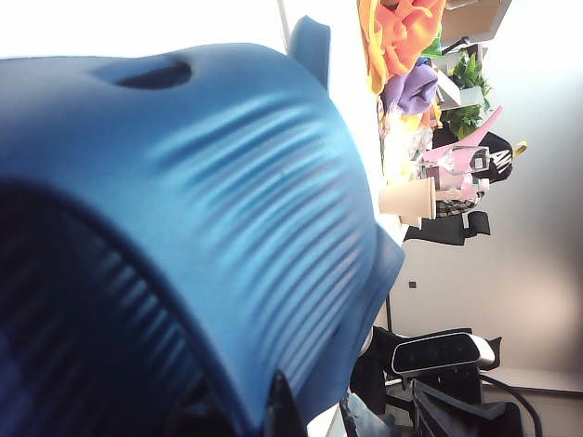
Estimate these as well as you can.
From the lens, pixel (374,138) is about 77 cm away.
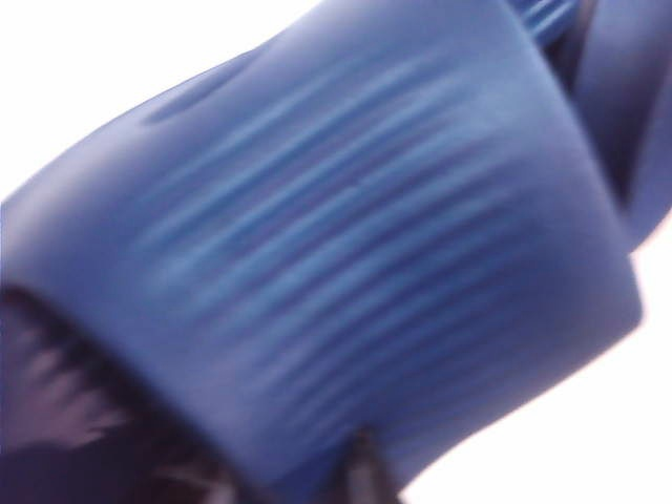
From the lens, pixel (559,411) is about 21 cm away.
